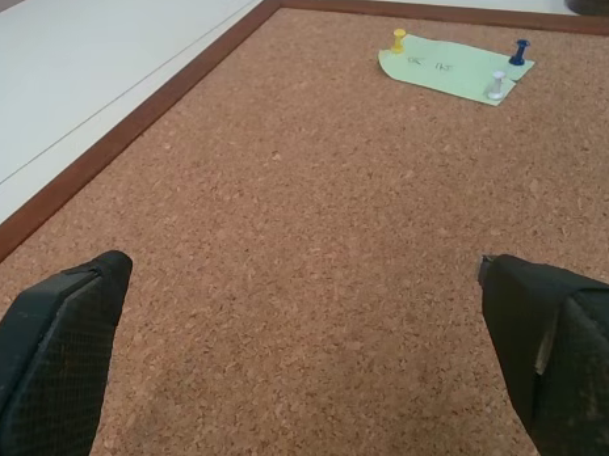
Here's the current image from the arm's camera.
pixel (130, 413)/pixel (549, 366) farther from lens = pixel (130, 413)
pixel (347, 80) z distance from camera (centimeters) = 28.9
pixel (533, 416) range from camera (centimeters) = 8.5
